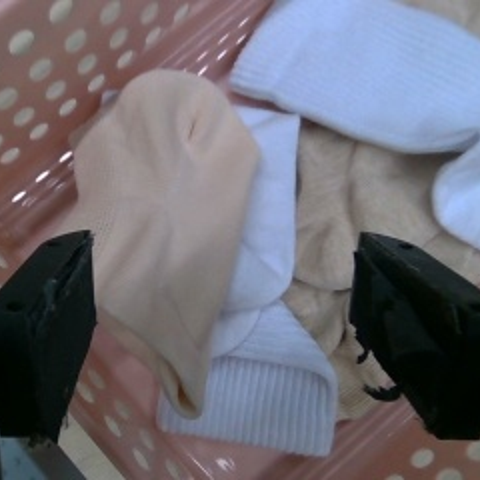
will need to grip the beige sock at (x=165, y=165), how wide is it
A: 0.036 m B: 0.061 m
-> B
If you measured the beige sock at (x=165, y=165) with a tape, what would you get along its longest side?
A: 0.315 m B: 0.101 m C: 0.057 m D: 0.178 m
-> B
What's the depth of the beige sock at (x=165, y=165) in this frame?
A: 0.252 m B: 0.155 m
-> B
